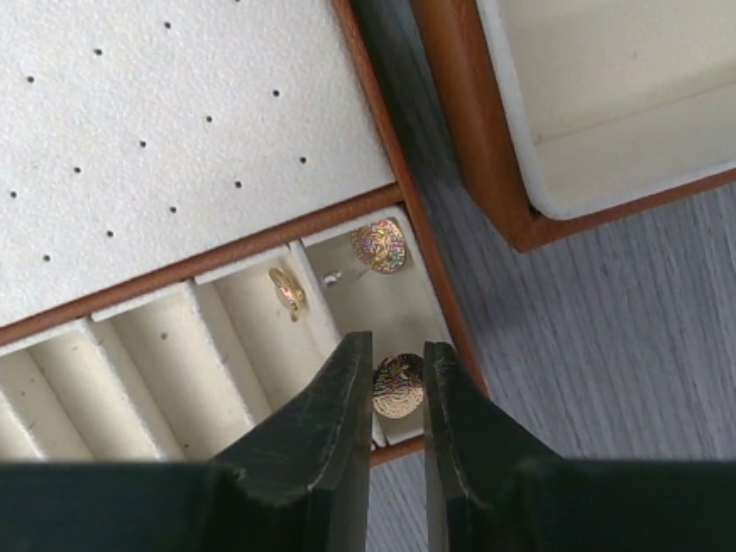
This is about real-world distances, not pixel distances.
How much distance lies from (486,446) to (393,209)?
0.223 feet

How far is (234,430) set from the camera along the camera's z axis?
178 mm

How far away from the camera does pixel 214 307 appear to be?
157mm

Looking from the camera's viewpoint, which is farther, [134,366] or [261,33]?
[134,366]

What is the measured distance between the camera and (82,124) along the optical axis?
0.13m

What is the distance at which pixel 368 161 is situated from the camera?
5.40 inches

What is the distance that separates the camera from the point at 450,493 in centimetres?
6.5

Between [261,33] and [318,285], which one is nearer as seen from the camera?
[261,33]

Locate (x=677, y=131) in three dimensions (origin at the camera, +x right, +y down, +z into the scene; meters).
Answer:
(0.059, -0.028, 0.123)

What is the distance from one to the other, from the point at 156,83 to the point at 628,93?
10.3cm

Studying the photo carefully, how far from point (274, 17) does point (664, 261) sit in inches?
4.44

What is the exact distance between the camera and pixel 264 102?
0.438ft

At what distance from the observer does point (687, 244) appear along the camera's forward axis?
0.17 m

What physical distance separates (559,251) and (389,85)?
0.06 meters

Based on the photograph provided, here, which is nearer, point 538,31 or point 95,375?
point 538,31

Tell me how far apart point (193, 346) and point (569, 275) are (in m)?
0.10

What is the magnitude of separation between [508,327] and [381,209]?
0.179 feet

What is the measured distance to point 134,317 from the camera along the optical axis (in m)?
0.17

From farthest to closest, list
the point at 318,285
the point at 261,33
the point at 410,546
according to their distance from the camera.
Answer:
the point at 410,546 > the point at 318,285 > the point at 261,33

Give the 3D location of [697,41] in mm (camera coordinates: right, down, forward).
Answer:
(75, -54, 146)

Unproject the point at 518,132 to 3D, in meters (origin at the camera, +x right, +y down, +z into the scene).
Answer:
(0.022, -0.021, 0.097)

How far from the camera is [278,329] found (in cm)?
16.7

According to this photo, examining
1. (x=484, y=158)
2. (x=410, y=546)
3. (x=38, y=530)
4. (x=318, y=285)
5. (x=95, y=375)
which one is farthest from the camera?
(x=410, y=546)
